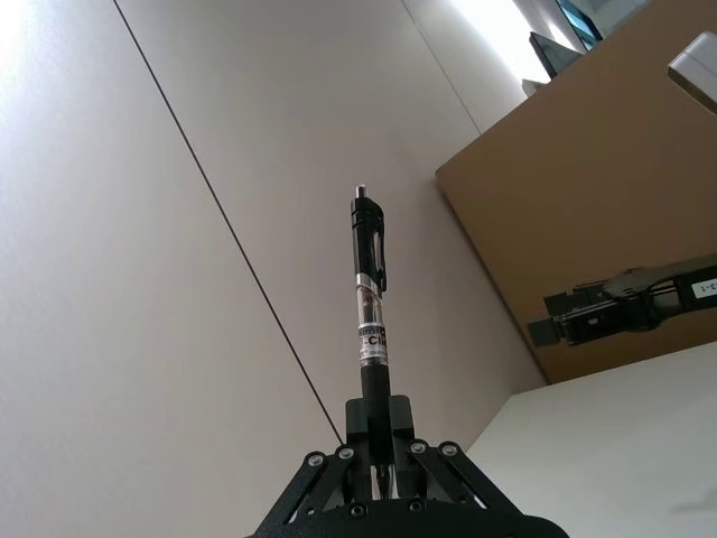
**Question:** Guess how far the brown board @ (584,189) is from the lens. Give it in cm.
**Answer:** 83.4 cm

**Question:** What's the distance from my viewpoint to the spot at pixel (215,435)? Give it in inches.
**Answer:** 19.7 in

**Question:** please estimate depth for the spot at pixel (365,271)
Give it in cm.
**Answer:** 19.6 cm

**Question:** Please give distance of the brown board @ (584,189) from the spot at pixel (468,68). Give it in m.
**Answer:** 0.865 m

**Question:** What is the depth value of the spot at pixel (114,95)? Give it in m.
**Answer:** 0.608 m

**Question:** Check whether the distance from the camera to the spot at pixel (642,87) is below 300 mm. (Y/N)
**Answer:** N

